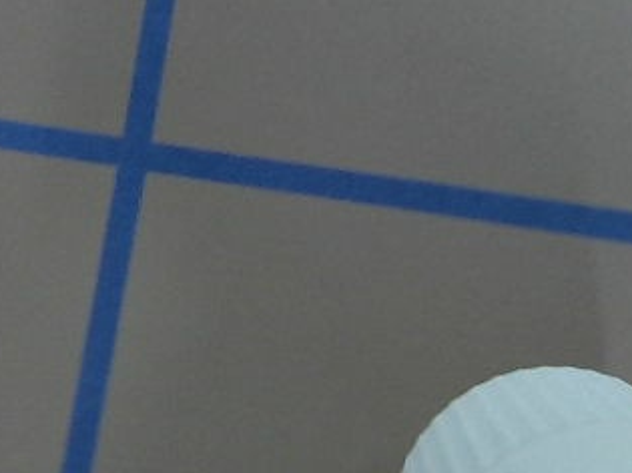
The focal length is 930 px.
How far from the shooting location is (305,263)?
29.5 cm

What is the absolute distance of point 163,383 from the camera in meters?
0.299

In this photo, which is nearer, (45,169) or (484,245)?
(484,245)

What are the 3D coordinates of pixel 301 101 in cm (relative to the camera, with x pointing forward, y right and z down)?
(29.9, -0.5, -4.4)

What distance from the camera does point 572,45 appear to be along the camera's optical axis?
0.948ft

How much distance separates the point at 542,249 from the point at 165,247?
0.393 feet

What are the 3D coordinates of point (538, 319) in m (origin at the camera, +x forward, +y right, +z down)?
(0.285, 0.068, 0.026)

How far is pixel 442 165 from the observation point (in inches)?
11.49

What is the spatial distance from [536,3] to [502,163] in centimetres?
5.3

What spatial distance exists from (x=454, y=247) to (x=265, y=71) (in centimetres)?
8.4

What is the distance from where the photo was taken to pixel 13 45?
314mm

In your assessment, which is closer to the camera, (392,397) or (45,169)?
(392,397)

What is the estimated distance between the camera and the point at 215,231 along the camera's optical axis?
30.0cm

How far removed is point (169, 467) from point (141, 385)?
2.7 centimetres

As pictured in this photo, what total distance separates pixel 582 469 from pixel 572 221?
0.142m

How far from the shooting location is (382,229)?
0.962ft

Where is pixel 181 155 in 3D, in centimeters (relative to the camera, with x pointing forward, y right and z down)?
(30.4, -4.4, -2.7)

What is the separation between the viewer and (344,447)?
0.952 feet

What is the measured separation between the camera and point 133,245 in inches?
11.96

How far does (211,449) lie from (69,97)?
125 millimetres
